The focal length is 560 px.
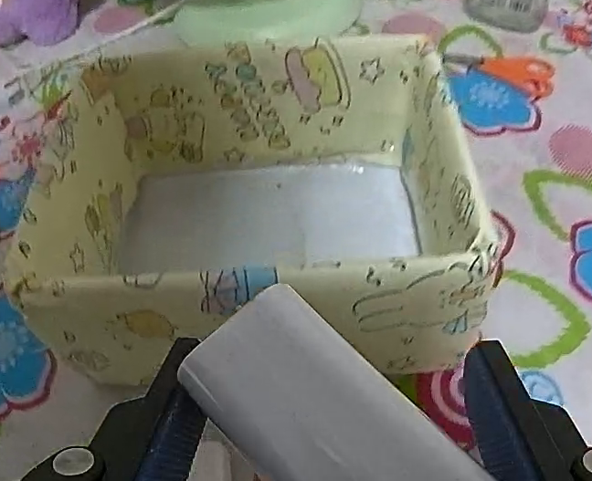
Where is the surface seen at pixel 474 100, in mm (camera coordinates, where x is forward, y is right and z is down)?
(399, 134, -105)

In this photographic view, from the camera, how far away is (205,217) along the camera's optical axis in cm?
33.5

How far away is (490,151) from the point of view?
36.5 cm

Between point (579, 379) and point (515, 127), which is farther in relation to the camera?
point (515, 127)

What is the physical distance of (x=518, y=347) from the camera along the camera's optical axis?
27.6 cm

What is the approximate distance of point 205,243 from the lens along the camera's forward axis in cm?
32.3

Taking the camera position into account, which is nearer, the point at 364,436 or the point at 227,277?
the point at 364,436

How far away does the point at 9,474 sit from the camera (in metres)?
0.25

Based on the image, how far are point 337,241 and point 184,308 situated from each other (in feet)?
0.45

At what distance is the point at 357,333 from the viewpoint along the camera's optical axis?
8.82 inches

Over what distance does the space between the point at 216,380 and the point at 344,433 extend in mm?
24

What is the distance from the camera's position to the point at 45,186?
0.794 ft

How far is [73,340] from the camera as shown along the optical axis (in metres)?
0.23

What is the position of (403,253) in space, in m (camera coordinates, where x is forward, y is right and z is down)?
(0.312, 0.060, 0.007)

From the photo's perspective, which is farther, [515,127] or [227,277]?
[515,127]

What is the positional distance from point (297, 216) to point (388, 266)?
142 mm

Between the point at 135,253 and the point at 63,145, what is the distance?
82mm

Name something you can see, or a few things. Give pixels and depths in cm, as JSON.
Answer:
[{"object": "open yellow cartoon-print fabric box", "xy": [251, 188], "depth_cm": 34.7}, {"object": "grey-white cylinder", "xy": [343, 433], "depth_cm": 8.6}]
